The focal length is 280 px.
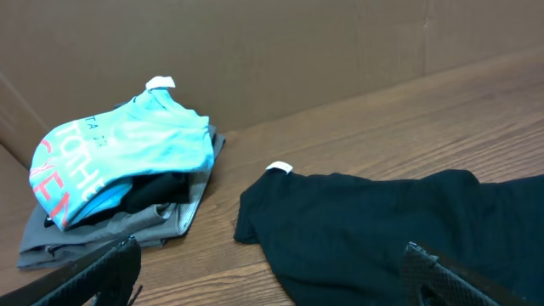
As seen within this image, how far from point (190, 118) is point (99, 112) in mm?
268

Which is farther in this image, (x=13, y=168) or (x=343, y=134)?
(x=13, y=168)

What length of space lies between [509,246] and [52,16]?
2.333 ft

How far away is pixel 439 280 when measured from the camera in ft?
0.245

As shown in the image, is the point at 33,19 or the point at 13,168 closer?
the point at 33,19

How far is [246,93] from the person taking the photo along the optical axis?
579mm

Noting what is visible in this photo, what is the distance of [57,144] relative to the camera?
38.6cm

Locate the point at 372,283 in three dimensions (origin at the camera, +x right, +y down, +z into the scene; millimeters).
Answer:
(89, 116, 246)

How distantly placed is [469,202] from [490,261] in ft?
0.215

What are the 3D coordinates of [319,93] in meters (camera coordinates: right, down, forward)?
(0.099, -0.129, 0.596)

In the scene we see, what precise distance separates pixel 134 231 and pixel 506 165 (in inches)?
18.19

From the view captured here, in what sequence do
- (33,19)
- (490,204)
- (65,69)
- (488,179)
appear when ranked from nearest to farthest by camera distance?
(490,204)
(488,179)
(33,19)
(65,69)

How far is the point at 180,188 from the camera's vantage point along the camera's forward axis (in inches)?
15.20

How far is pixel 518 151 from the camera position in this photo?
0.338 m

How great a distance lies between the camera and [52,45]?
49.6 centimetres

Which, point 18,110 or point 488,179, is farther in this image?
point 18,110

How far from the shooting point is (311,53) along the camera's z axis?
550 millimetres

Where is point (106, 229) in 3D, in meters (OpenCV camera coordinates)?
(-0.212, 0.097, 0.348)

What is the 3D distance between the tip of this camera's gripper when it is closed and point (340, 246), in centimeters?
21.4

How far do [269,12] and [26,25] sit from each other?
424 mm

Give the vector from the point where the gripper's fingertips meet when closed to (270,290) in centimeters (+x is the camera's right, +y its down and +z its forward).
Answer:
(-0.1, 9.9, 17.3)

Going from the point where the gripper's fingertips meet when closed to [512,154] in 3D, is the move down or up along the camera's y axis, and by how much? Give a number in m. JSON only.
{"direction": "up", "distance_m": 0.033}

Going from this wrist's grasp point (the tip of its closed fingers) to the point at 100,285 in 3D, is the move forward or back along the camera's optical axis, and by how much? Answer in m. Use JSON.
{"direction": "back", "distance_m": 0.020}

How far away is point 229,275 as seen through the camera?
0.294 meters

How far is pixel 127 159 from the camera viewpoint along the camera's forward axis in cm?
35.6

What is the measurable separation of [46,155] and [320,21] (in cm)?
49.8

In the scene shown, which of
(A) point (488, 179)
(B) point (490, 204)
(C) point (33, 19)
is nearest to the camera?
(B) point (490, 204)
